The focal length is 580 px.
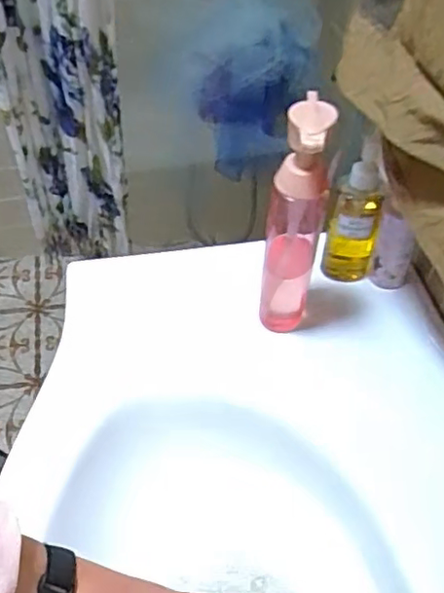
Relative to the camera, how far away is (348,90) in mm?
539

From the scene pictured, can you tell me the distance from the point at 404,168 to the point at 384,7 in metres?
0.123

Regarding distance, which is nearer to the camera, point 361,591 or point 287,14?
point 361,591

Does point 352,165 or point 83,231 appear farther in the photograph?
point 83,231

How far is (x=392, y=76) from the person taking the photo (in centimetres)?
50.9

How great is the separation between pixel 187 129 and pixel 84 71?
38.7cm

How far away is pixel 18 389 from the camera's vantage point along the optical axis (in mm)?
1669

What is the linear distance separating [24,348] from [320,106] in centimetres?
148.4

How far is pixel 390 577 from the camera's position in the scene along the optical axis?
0.537 metres

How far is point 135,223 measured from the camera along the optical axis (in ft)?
3.037

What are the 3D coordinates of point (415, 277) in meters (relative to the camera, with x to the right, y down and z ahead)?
(0.224, -0.017, 0.719)

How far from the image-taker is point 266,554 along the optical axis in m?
0.567

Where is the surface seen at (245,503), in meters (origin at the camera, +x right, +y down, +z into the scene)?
(0.025, 0.218, 0.587)

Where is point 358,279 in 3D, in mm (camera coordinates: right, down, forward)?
(162, -15, 732)

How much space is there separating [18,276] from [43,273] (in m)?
0.092

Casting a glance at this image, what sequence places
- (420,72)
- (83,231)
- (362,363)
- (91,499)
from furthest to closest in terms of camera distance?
(83,231) → (362,363) → (91,499) → (420,72)

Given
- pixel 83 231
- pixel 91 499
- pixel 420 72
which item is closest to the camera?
pixel 420 72

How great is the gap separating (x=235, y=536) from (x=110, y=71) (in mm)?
500

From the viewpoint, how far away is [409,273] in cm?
71.7

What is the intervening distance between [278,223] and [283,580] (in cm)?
36.6

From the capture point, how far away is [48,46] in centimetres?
63.2

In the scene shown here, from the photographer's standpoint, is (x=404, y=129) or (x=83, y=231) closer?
(x=404, y=129)

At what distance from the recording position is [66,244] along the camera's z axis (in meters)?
0.782
